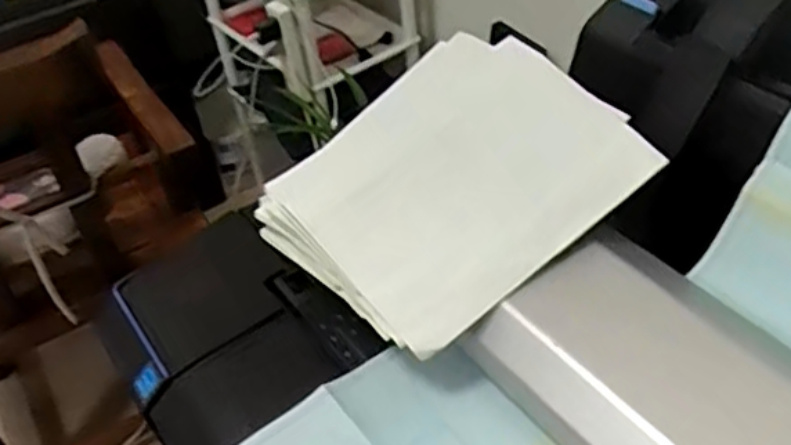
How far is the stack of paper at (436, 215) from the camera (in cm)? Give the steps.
Edges: (329, 288), (576, 83)
Real span: about 31.4 cm
Span in pixels = sqrt((576 - 329)^2 + (288 - 83)^2) = 321 px
Focal length: about 800 px
Depth = focal length * real span / span in pixels = 800 * 31.4 / 321 = 78.3 cm
